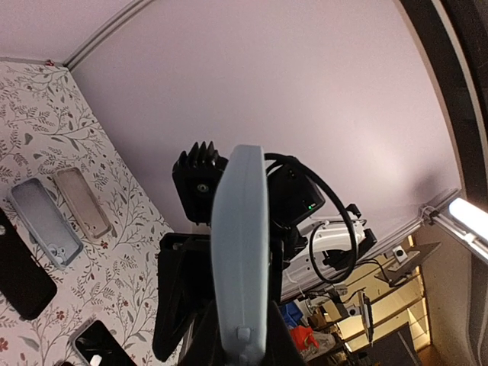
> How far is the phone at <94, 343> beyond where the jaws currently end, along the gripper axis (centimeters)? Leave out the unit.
9
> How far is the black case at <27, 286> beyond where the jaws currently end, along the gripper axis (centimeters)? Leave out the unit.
9
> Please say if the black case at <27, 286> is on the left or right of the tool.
left
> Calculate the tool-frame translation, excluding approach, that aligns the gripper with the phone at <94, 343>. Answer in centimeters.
left by 21, down by 24
